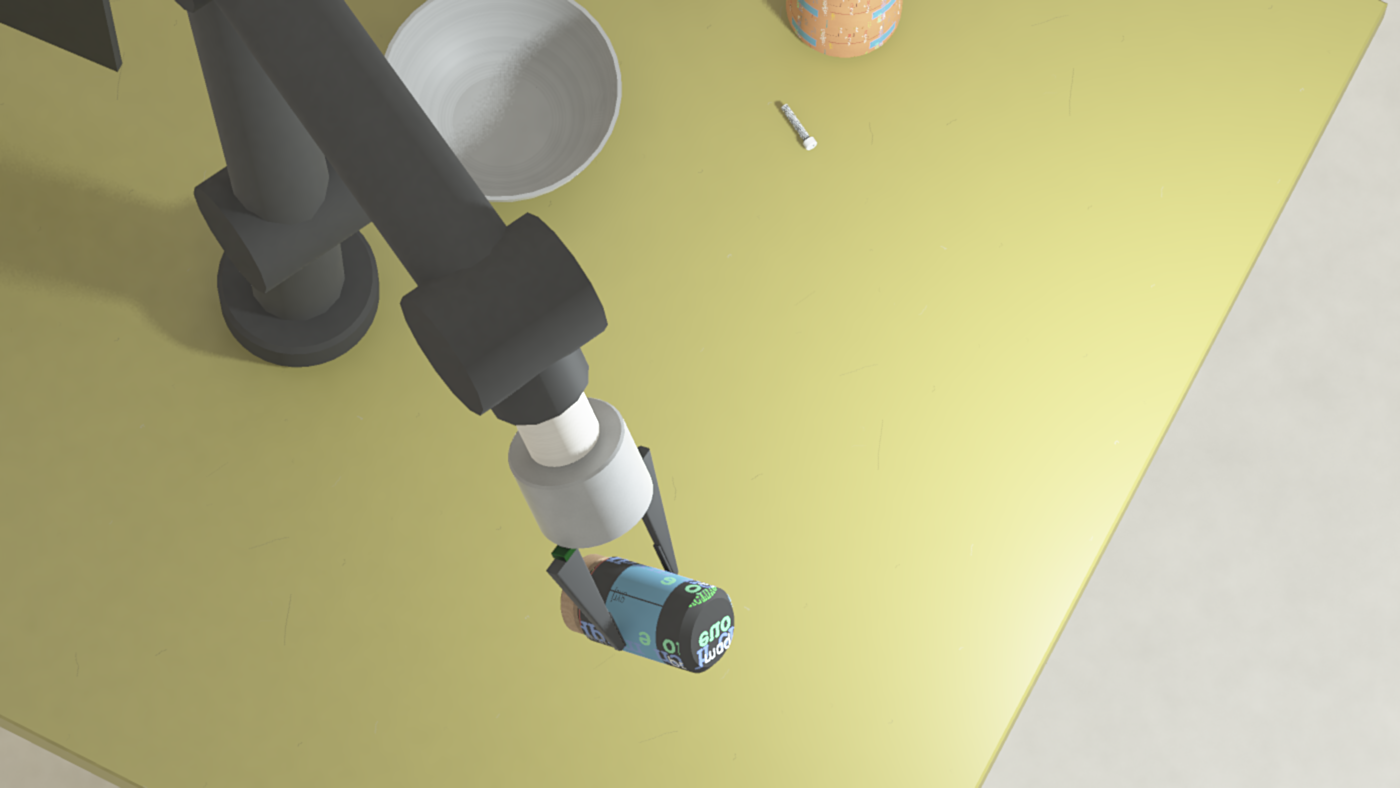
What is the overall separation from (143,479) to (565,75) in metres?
0.452

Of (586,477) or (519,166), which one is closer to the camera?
(586,477)

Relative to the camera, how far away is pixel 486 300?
3.632 metres

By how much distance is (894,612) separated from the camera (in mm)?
4202

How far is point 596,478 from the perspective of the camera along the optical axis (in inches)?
147.14

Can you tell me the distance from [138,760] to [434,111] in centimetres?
55.9

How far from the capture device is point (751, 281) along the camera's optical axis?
4.297 metres

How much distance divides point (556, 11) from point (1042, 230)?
40.7 cm

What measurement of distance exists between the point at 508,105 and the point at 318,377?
10.38 inches

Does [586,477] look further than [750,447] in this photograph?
No

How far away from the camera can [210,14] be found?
379.9cm

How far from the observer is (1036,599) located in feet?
13.802

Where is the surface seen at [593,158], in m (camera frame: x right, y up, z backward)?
(-0.080, 0.177, -4.262)

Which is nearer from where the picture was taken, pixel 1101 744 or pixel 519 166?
pixel 519 166

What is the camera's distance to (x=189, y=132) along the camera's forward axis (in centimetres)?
433.7

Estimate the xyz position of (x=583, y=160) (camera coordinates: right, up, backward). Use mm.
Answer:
(-88, 177, -4287)

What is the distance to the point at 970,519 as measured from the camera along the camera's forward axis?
166.50 inches

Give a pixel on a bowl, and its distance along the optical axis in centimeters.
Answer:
(512,88), 434.8 centimeters
